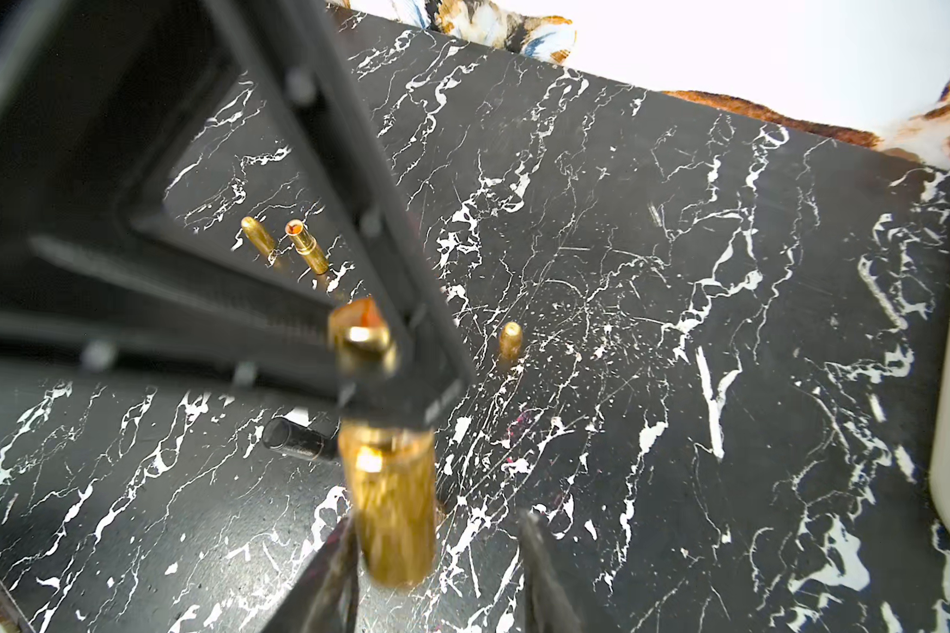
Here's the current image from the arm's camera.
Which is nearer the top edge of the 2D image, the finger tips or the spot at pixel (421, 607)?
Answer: The finger tips.
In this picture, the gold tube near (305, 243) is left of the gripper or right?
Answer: Left.
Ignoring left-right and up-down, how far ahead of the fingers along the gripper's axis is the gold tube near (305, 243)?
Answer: About 26 cm.
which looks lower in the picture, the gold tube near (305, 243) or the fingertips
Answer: The fingertips.
